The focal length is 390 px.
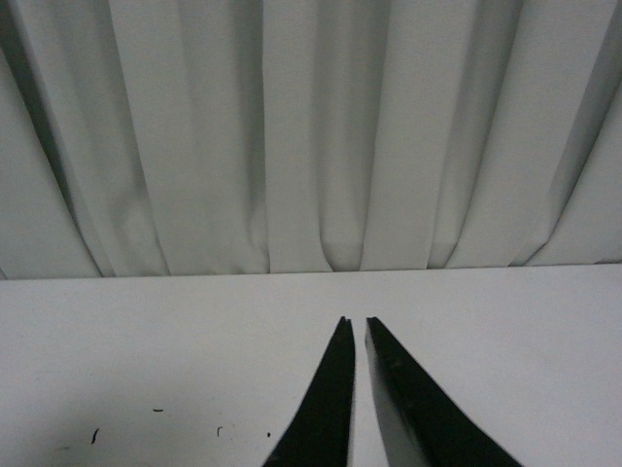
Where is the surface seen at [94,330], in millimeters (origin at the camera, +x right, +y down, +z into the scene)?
(-265, 113, 470)

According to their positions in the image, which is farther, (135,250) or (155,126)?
(135,250)

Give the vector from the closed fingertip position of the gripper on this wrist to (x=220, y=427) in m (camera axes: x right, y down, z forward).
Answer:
(-0.093, 0.153, 0.257)

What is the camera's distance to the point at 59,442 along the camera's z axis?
13.66 inches

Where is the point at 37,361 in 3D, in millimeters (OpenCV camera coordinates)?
(-306, 138, 428)

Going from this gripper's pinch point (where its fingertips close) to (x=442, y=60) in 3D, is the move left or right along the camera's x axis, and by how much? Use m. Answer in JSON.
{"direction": "right", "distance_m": 0.119}

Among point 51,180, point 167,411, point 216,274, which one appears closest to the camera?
point 167,411

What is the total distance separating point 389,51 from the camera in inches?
14.71

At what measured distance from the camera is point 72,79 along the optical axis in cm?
39.1

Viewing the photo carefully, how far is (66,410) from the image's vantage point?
37.6 centimetres

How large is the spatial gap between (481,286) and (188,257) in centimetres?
41.0

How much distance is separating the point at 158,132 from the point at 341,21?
0.723 ft

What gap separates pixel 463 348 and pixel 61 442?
1.357 feet

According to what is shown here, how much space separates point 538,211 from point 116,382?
0.533m

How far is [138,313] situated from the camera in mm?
495

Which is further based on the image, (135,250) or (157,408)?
(135,250)

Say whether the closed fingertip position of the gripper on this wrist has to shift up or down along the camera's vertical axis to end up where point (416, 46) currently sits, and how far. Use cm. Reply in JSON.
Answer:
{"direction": "up", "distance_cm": 20.5}

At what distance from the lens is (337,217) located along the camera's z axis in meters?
0.504

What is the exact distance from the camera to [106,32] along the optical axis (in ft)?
1.239

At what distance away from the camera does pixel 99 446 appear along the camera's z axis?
0.343m

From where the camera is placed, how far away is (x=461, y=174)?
47.4 cm

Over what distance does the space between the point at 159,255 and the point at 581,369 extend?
0.532 m

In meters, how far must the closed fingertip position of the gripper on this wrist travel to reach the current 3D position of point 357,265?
0.468

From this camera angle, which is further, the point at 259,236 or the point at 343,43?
the point at 259,236

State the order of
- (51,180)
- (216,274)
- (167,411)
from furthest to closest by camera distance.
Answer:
1. (216,274)
2. (51,180)
3. (167,411)

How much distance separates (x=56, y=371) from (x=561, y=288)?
2.091 ft

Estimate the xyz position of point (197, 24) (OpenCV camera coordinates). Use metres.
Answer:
(-0.106, -0.200, 0.360)
